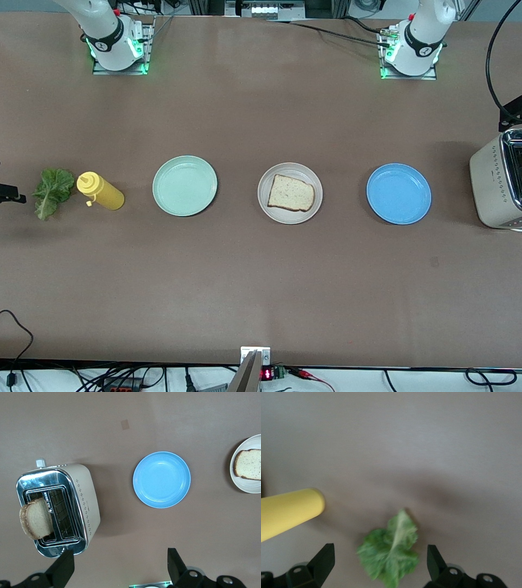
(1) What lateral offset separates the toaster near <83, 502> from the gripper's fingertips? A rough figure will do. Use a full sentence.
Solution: The left/right displacement of the toaster near <83, 502> relative to the tool tip is 12 cm left.
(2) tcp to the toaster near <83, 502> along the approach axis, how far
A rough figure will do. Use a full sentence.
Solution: Counting only the direction the gripper points, the toaster near <83, 502> is ahead of the jaw tips by 28 cm.
